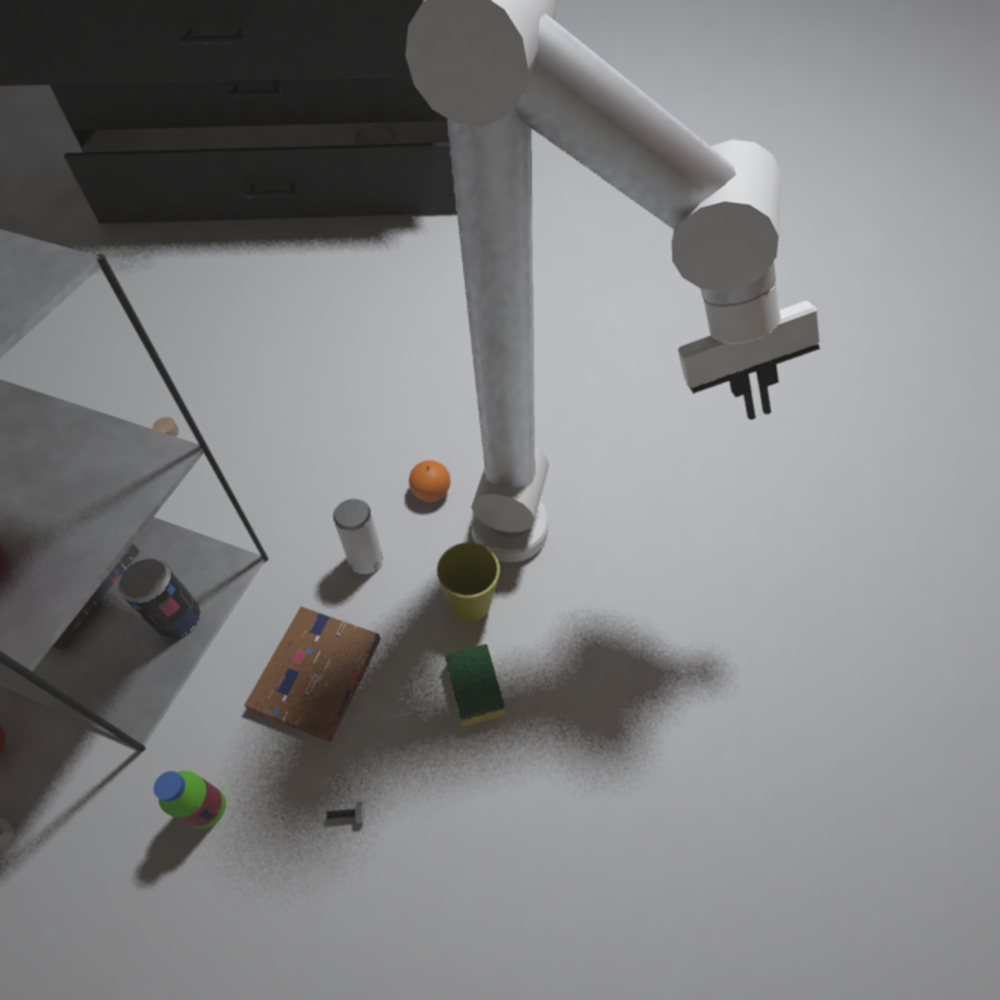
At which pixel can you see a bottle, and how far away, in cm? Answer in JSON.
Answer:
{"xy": [190, 798], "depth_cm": 79.3}

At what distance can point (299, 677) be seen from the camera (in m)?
0.952

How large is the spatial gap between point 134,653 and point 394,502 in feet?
1.415

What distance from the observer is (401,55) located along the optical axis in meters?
1.227

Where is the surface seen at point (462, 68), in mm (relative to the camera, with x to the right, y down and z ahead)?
(-27, -314, 510)

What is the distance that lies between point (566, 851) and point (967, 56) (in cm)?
243.8

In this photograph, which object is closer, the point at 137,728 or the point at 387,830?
the point at 387,830

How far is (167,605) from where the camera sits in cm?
93.0

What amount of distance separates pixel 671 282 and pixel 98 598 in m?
1.196

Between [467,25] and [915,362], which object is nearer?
[467,25]

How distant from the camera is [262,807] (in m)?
0.878

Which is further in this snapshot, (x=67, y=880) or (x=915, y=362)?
(x=915, y=362)

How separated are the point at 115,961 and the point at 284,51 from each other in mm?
1364

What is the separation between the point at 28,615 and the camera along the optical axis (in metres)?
0.723

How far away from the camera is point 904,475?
1.175 meters

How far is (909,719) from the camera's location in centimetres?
94.4

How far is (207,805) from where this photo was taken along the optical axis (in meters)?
0.826

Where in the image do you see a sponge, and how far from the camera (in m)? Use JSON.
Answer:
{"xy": [475, 685], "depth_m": 0.932}

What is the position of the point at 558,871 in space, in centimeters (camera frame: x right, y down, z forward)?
(7.0, 44.5, 83.9)
